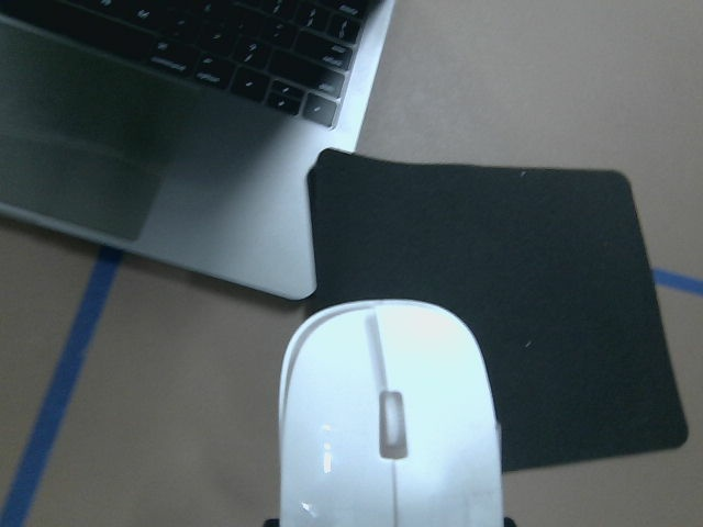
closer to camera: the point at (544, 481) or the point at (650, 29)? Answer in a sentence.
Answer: Between the point at (544, 481) and the point at (650, 29), the lens is nearest to the point at (544, 481).
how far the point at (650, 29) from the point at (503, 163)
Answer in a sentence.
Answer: The segment joining the point at (650, 29) and the point at (503, 163) has a length of 18.1 cm.
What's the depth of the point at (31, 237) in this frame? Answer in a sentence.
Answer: The distance from the camera to the point at (31, 237) is 22.7 cm.
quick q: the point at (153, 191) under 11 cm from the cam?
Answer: No.
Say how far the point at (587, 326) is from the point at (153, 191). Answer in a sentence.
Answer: The real-world distance between the point at (587, 326) and the point at (153, 191) is approximately 24.0 cm.
